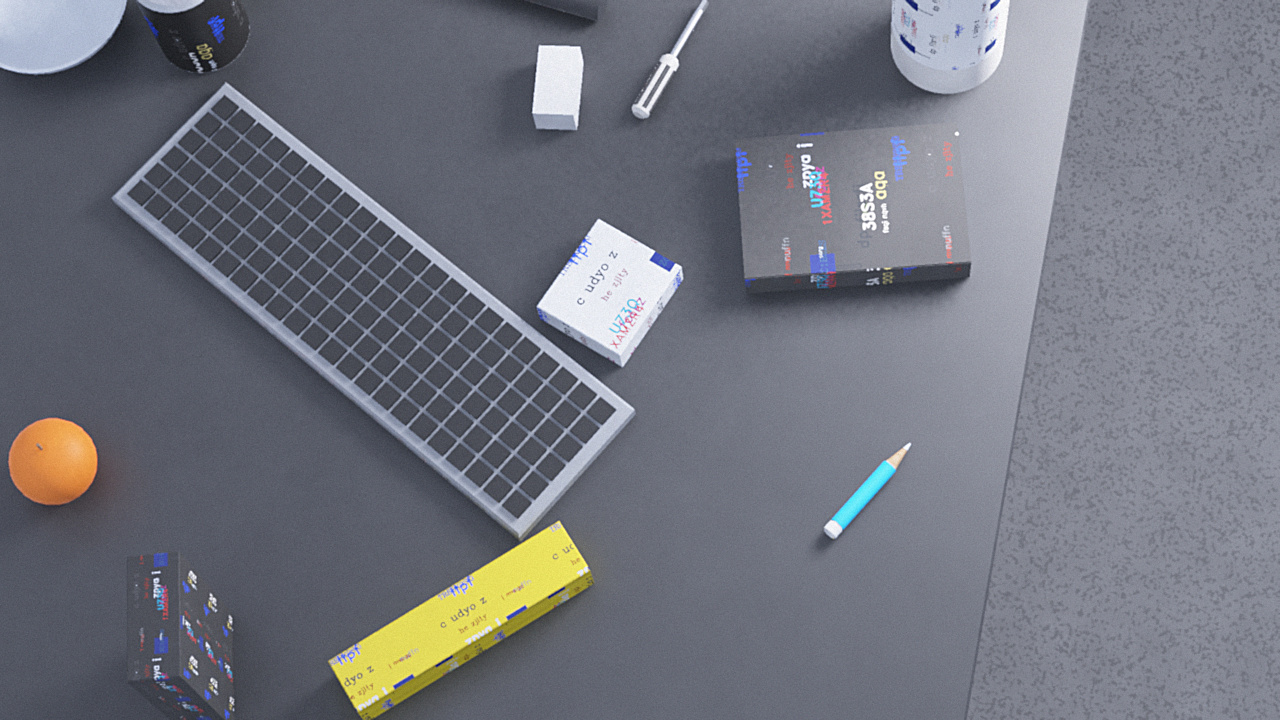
the block at <558, 87> distance from viewpoint (m):
2.00
the spot at pixel <1042, 650> observed depth (m):
2.57
the keyboard at <375, 310> z-depth (m):
1.96
the book at <852, 208> camera range (m):
1.94
viewer distance to the screwdriver at <664, 70> (m):
2.01
direct distance the book at <852, 208>–the keyboard at <375, 310> (m):
0.37
distance from camera to the spot at pixel <1089, 40> (m):
2.80
true distance the screwdriver at <664, 70> to the block at <558, 87> (m):
0.08
